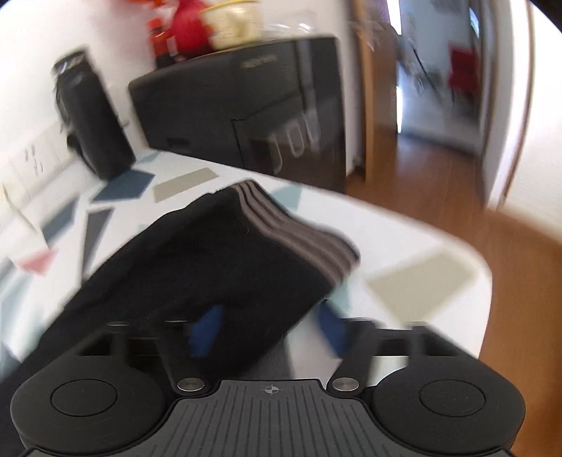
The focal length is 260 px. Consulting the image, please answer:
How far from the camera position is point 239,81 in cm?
26.2

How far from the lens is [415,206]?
1.29 metres

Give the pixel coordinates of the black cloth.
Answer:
[197,277]

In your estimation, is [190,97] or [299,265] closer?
[299,265]

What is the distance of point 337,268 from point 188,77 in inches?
12.12

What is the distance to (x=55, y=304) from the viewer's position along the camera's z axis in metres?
0.21

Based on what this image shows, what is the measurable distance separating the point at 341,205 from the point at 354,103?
4.097 feet

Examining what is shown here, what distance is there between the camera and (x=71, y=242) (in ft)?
0.94

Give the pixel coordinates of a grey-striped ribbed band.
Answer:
(299,231)

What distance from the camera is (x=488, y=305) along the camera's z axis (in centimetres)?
13.9

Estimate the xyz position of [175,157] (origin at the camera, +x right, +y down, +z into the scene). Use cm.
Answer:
(-14.7, -14.1, 38.8)

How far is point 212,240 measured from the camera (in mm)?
196

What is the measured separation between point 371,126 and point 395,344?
140.3 cm

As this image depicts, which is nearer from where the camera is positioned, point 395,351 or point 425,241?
point 395,351

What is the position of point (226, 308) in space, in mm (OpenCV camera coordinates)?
(-24, 36, 148)

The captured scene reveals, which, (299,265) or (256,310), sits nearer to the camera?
(256,310)

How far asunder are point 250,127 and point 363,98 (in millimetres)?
1148

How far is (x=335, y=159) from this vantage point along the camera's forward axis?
1.816ft

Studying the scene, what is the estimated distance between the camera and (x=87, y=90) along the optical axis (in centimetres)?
29.0
